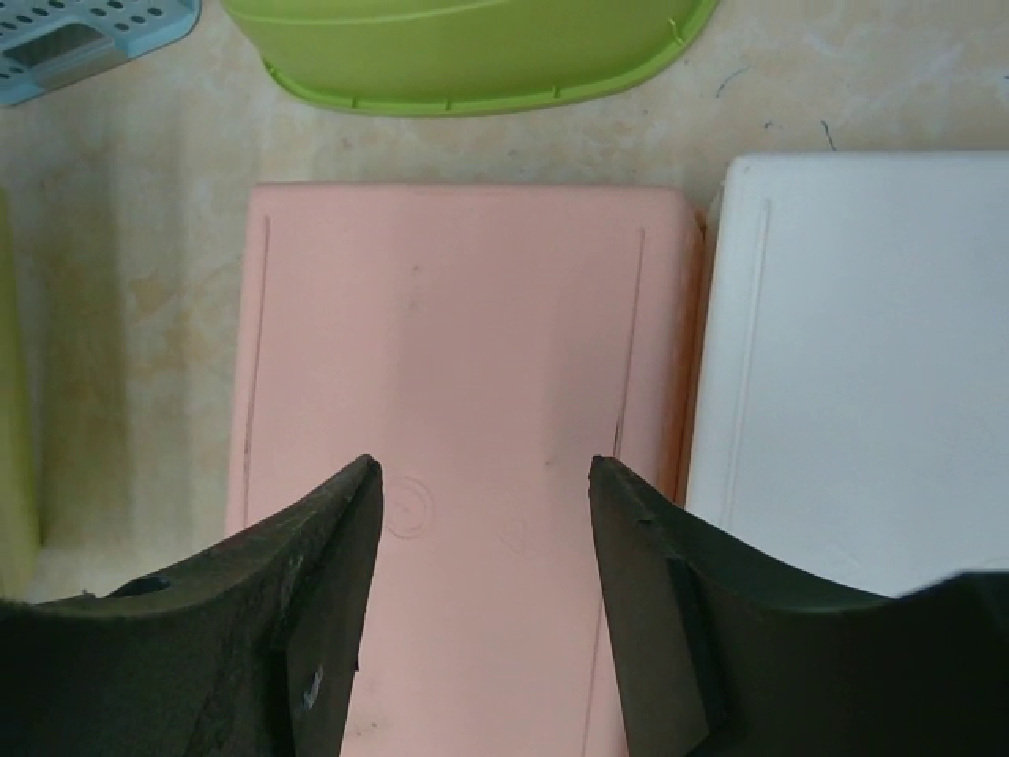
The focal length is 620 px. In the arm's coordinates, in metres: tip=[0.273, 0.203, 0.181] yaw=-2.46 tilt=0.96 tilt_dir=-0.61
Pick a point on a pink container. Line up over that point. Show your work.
Pink container: pixel (484, 338)
Spot straight below the gripper: (574, 446)
Offset right in the picture: about -0.035 m
Offset up in the picture: about 0.041 m
Picture right, in the arm's axes = (cos(yaw), sin(yaw)) = (cos(-2.46), sin(-2.46)) = (-0.777, -0.630)
Picture up, in the arm's axes = (-sin(yaw), cos(yaw)) = (0.630, -0.777)
Move = offset right * picture right + offset up * picture up = -0.035 * (-0.777, -0.630) + 0.041 * (0.630, -0.777) = (0.053, -0.010) m
Target = tip + move = (0.273, 0.203) + (0.053, -0.010) = (0.326, 0.193) m
Length of the move = sqrt(0.053^2 + (-0.010)^2) = 0.054 m
Lined up before moving (within 0.02 m)? 0.054 >= 0.02, so no
